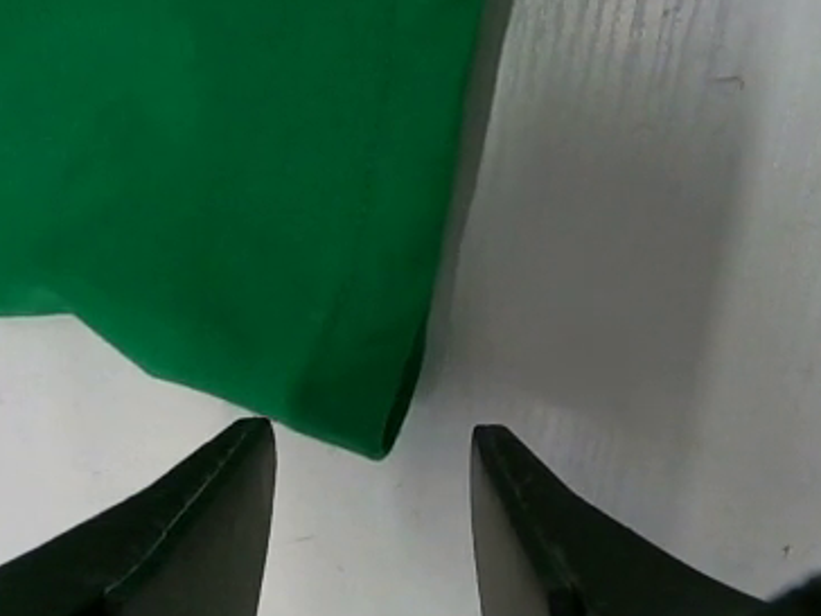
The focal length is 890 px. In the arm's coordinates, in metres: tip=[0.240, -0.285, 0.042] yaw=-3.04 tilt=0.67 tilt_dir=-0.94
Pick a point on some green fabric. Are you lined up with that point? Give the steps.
Green fabric: pixel (109, 55)
Where the gripper would land if it went straight down: (399, 411)
Offset right in the picture ≈ -0.059 m
Offset up in the picture ≈ 0.061 m
Picture right, in the arm's axes = (cos(yaw), sin(yaw)) = (cos(-3.04), sin(-3.04)) = (-0.995, -0.101)
Picture up, in the arm's axes = (-sin(yaw), cos(yaw)) = (0.101, -0.995)
Move = offset right × picture right + offset up × picture up = -0.059 × (-0.995, -0.101) + 0.061 × (0.101, -0.995) = (0.065, -0.055) m
New position = tip + move = (0.240, -0.285) + (0.065, -0.055) = (0.305, -0.340) m
Length of the move = √(0.065² + (-0.055)²) = 0.085 m
Lined up (within 0.02 m)? 0.085 ≥ 0.02, so no
